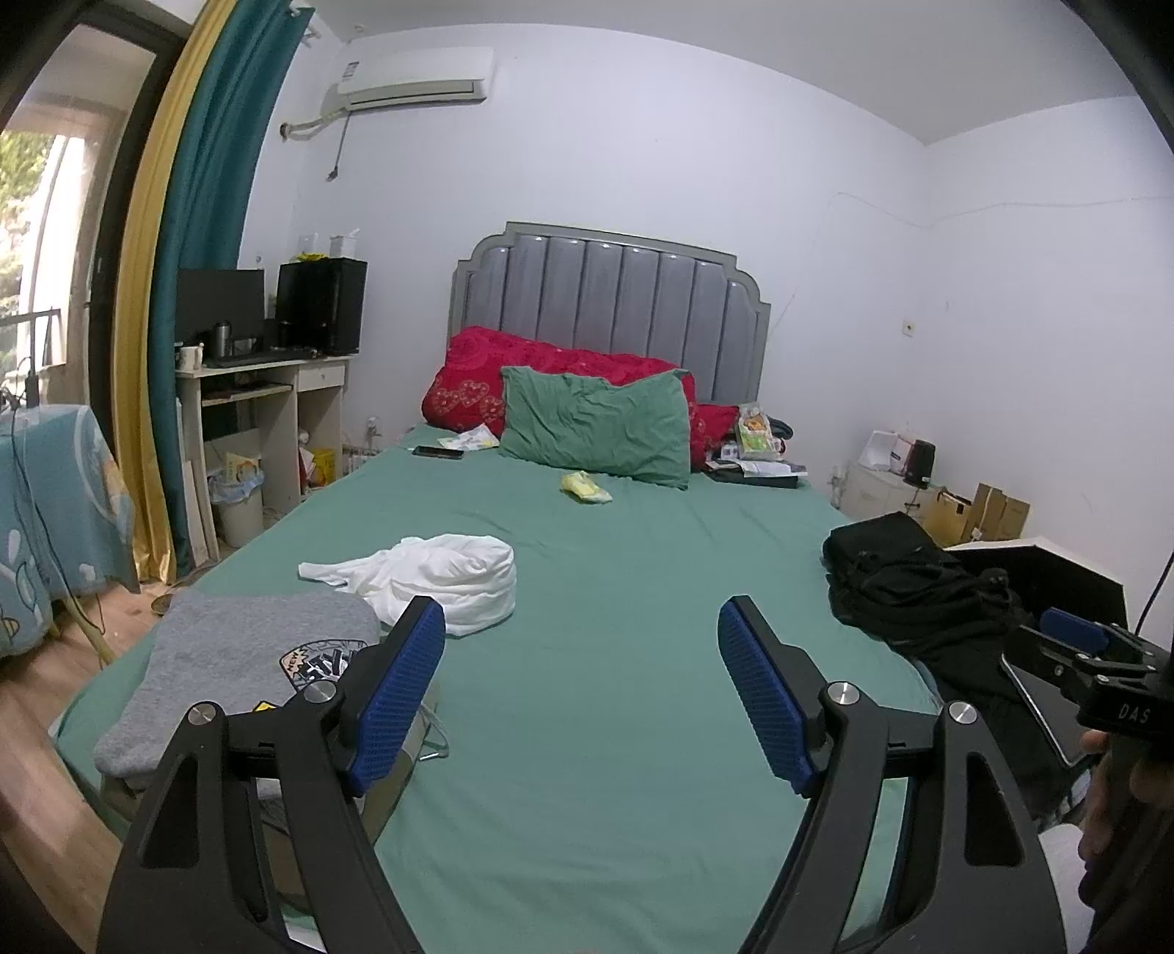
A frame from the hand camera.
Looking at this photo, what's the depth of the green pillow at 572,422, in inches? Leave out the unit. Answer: 56.0
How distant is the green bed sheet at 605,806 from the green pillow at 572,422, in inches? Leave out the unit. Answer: 46.6
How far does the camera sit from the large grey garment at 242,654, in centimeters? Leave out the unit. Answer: 30.1
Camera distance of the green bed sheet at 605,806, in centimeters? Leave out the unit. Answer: 34.5
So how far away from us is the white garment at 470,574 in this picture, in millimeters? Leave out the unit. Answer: 588
